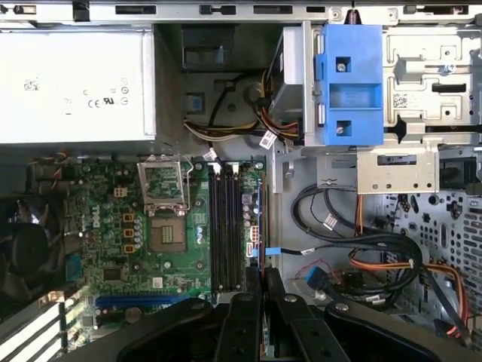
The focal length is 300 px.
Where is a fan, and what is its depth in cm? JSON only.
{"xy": [32, 250], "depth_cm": 25.5}
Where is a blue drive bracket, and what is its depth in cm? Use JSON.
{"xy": [349, 69], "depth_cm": 20.3}
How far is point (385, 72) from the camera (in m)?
0.211
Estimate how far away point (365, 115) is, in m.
0.201
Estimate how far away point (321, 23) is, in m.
0.205
